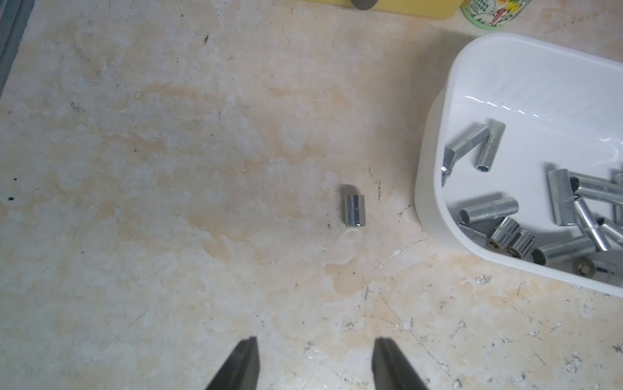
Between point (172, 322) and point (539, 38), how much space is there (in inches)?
17.30

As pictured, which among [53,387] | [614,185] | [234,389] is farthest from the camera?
[614,185]

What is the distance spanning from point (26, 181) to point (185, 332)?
0.183 m

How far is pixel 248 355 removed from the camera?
0.084 m

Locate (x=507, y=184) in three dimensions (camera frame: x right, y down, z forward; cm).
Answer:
(18.4, -0.9, 25.0)

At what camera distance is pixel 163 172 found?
0.813ft

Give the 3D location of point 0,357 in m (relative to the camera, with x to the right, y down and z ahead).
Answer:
(-0.238, 0.117, 0.220)

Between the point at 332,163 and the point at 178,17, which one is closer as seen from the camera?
the point at 332,163

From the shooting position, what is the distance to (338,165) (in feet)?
0.827

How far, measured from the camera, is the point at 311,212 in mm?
244

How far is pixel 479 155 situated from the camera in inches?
10.02

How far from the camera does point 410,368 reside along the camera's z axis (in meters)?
0.078

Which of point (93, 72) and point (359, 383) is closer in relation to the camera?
point (359, 383)

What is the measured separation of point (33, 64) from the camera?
0.264 metres

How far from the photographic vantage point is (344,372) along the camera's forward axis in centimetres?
22.2

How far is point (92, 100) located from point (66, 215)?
98 mm

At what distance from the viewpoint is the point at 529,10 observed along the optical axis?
28.9 centimetres

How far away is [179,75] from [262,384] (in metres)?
0.263

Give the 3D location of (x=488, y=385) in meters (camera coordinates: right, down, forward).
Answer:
(0.148, 0.149, 0.223)

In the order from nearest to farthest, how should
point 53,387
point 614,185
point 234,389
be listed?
point 234,389 → point 53,387 → point 614,185

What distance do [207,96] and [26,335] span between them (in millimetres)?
229

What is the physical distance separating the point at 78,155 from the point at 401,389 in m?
0.299

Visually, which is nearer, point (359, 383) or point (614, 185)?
point (359, 383)
